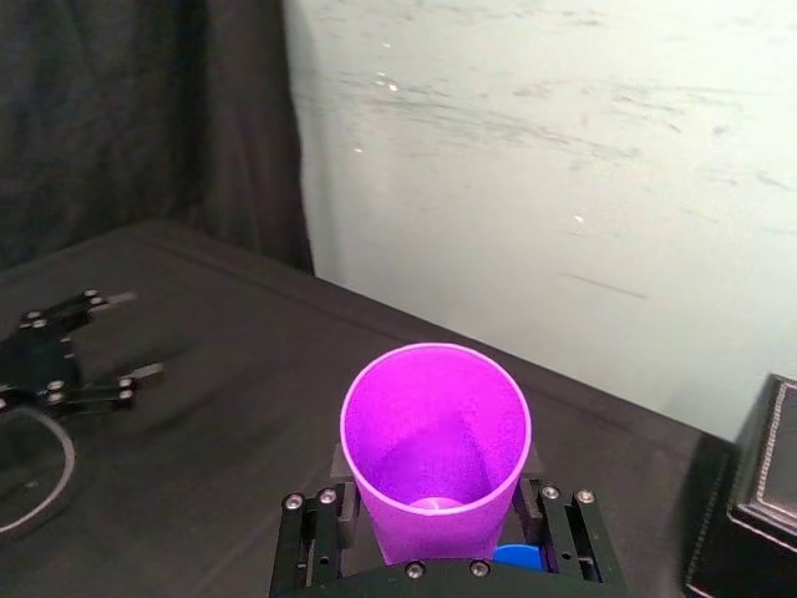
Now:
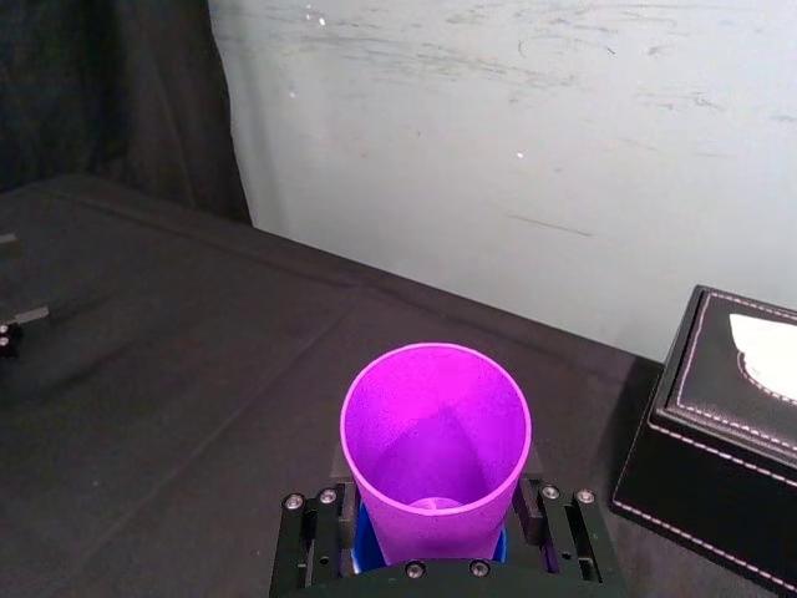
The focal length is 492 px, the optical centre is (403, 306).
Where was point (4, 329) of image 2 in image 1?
[127, 383]
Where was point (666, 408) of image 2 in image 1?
[748, 503]
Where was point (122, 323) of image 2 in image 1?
[208, 370]
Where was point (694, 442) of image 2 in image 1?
[777, 540]
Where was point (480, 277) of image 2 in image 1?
[532, 330]
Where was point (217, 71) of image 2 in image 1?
[293, 130]
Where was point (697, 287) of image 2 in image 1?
[771, 375]
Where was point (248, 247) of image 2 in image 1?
[320, 299]
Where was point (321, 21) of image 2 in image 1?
[393, 87]
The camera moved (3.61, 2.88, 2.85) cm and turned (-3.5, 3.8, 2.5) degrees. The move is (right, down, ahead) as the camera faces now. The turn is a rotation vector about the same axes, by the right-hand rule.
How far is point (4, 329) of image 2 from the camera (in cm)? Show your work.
In image 1: (127, 383)
Lens distortion: small
Corrected for the turn = (127, 383) rotated by (3.5, -3.8, -2.5) degrees = (88, 368)
Shift in x = 88 − 4 = 84 px
Pixels from centre = 88 − 403 = -315 px
Depth = (focal length × move right − pixels from centre × move ahead) ÷ shift = (492 × 3.61 − (-315) × 2.85) ÷ 84 = (1776.12 − (-897.75)) ÷ 84 = 2673.87 ÷ 84 = 31.8 cm
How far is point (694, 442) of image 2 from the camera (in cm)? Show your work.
In image 1: (777, 540)
Lens distortion: small
Corrected for the turn = (777, 540) rotated by (3.5, -3.8, -2.5) degrees = (728, 480)
Shift in y = 480 − 442 = 38 px
Pixels from centre = 480 − 306 = 174 px
Depth = (focal length × move down − pixels from centre × move ahead) ÷ shift = (492 × 2.88 − 174 × 2.85) ÷ 38 = (1416.96 − 495.9) ÷ 38 = 921.06 ÷ 38 = 24.2 cm
